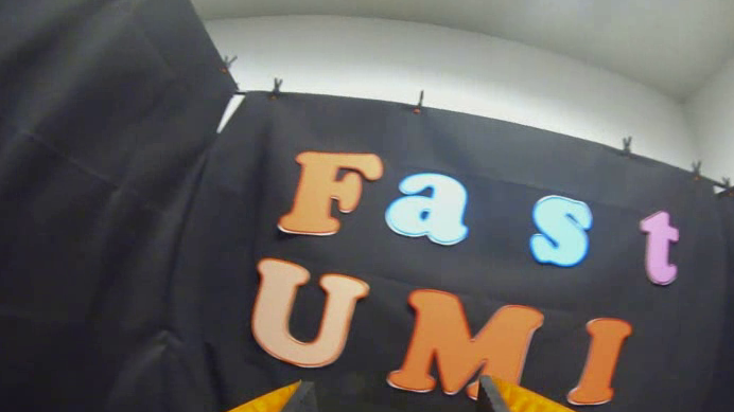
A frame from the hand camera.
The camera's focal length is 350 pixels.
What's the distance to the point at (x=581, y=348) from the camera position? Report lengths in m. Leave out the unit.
0.689

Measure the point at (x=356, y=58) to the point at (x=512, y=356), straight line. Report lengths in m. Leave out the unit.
1.692

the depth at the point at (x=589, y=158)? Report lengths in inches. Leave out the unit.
39.1

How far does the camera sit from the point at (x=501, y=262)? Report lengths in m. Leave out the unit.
0.852

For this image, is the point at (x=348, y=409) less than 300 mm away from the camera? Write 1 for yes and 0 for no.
0

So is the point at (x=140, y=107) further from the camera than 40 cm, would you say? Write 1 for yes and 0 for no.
1

